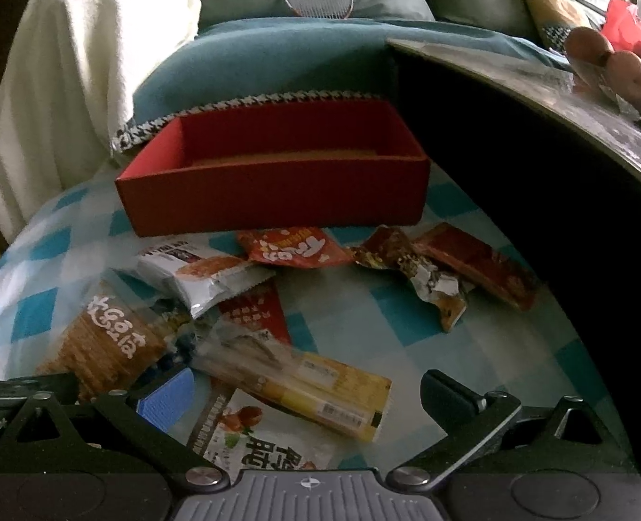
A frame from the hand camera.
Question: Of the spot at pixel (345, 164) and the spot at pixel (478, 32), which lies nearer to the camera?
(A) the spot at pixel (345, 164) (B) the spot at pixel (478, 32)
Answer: A

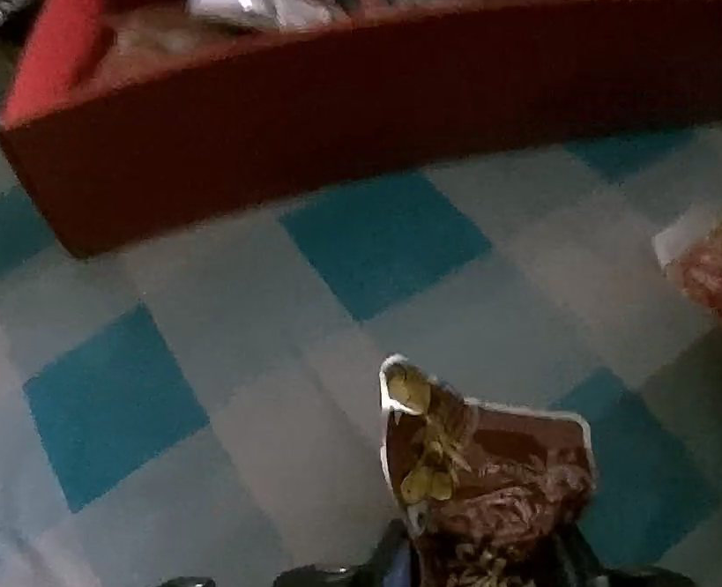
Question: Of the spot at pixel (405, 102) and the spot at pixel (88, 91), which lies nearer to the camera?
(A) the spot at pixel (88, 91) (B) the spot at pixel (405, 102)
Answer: A

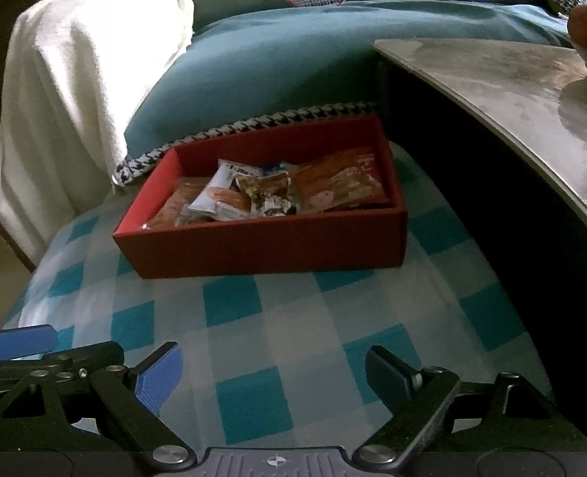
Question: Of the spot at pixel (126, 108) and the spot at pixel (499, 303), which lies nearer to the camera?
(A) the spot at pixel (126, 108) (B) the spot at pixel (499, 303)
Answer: B

